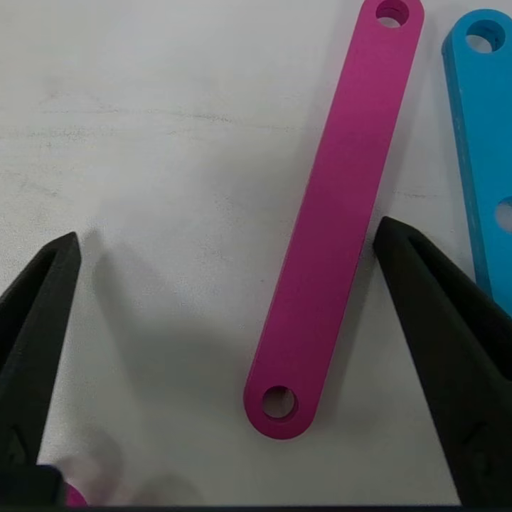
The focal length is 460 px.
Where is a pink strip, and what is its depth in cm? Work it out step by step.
Position in the image: (299, 335)
Opposite edges: (301, 206), (367, 225)
Span in the image = √((367 − 301)² + (225 − 206)²) = 69 px
Real span ≈ 1.7 cm
Depth = focal length × real span ÷ span in the image = 460 × 1.7 ÷ 69 = 11.3 cm
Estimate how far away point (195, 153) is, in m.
0.136
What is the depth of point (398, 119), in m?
0.131
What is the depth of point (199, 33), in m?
0.143
